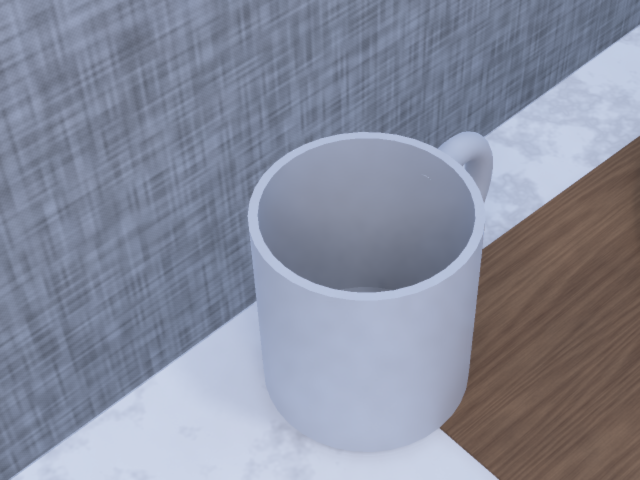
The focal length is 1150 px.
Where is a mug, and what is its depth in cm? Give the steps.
Position in the image: (371, 243)
Edge pixels: (370, 132), (370, 451)
Size in the image = 451 - 132 = 319 px
Actual size: about 10.4 cm
Depth = focal length * actual size / size in the image = 1150 * 10.4 / 319 = 37.5 cm
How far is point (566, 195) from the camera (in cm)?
45.9
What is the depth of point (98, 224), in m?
0.627
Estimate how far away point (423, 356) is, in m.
0.348
